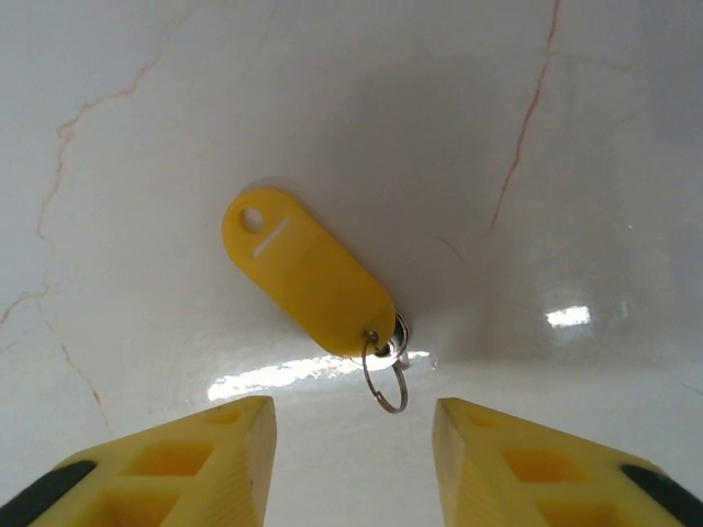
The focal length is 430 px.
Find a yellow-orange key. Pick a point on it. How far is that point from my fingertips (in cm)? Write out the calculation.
Where the fingertips would meet: at (355, 417), depth ≈ 9.4 cm
Yellow-orange key: at (277, 244), depth ≈ 10.1 cm
Forward = object depth − fingertip depth = 10.1 − 9.4 = 0.7 cm
Right of the fingertips ≈ -1.8 cm
Down from the fingertips ≈ -3.8 cm
Total distance = √(forward² + right² + down²) = √(0.7² + (-1.8)² + (-3.8)²) = 4.3 cm
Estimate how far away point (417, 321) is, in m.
0.105
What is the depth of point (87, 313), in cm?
12.0
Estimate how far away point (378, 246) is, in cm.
10.1
